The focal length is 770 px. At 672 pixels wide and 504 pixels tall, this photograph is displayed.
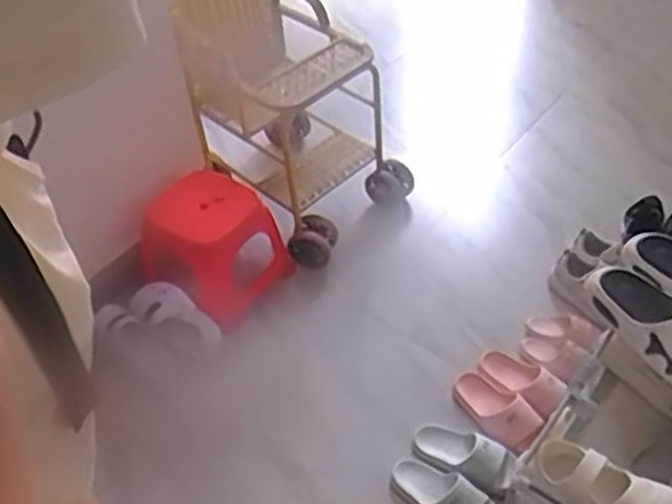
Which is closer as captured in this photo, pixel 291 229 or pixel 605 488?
pixel 605 488

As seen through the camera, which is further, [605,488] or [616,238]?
[616,238]

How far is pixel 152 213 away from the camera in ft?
6.773

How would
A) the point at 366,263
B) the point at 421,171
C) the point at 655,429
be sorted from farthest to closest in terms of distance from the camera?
the point at 421,171
the point at 366,263
the point at 655,429

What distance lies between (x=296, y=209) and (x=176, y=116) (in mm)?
417

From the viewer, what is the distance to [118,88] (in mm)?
2120

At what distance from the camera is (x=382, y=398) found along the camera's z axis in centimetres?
187.2

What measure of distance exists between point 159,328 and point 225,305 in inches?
7.56

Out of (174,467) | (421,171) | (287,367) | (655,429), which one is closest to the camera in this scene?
(655,429)

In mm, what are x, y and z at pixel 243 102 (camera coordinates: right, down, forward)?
(-247, -400, 2081)

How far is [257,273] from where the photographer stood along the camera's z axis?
6.958 ft

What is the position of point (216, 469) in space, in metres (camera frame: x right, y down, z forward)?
(-0.270, 0.495, 1.769)

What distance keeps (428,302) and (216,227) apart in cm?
59.8

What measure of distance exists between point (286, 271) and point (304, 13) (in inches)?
28.79

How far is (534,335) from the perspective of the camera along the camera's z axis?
1950 mm

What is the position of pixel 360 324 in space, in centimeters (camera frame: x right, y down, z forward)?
(6.6, 19.4, 205.4)

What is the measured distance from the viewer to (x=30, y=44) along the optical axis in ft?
0.857

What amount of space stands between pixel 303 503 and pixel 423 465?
275mm

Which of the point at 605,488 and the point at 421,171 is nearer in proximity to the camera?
the point at 605,488

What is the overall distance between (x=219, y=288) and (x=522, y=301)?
806 mm

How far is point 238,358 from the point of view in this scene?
1.972m

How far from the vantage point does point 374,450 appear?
1.761m

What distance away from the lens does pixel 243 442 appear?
181.2 cm
